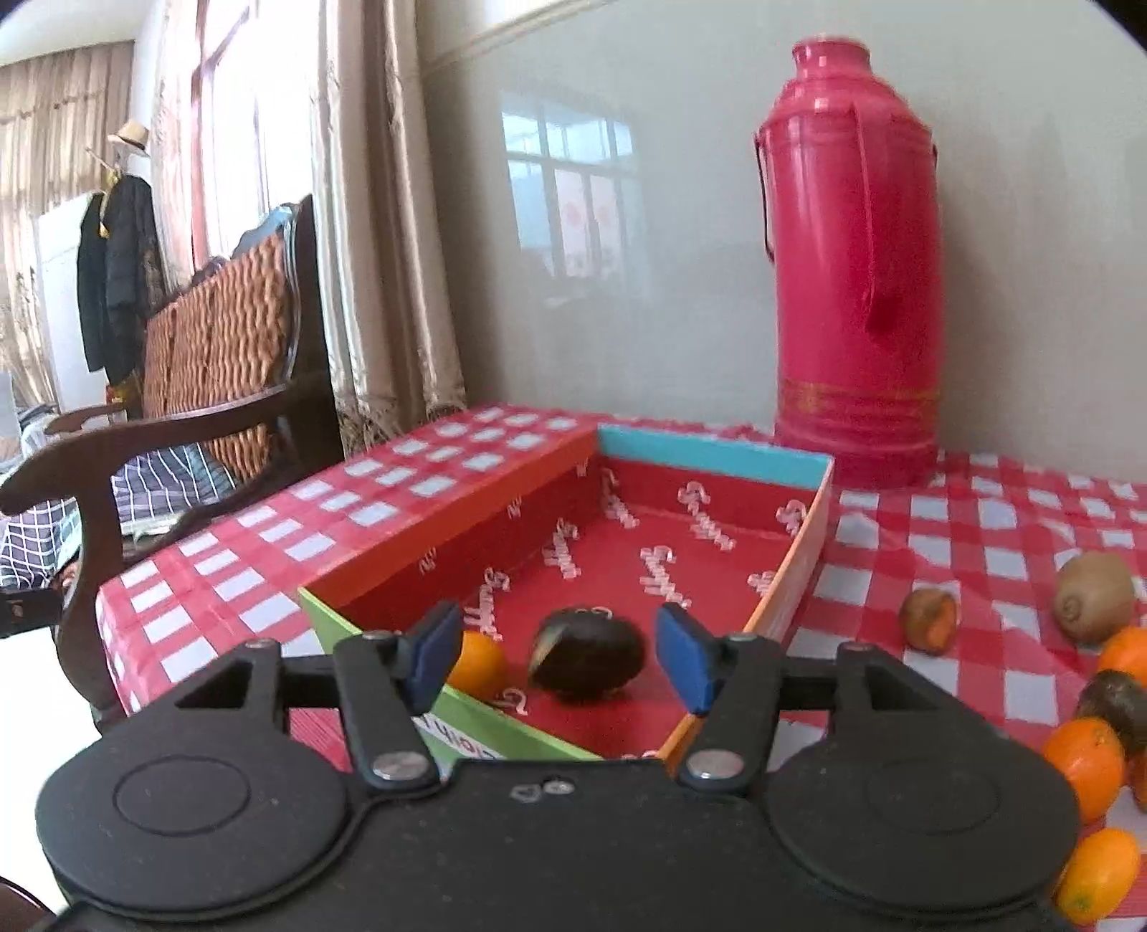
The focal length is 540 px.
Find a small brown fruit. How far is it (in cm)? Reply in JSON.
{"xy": [930, 616], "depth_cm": 19.1}
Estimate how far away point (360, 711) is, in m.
0.07
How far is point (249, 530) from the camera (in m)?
0.41
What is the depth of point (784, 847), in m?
0.04
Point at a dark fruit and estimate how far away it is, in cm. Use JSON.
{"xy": [587, 655], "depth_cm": 18.8}
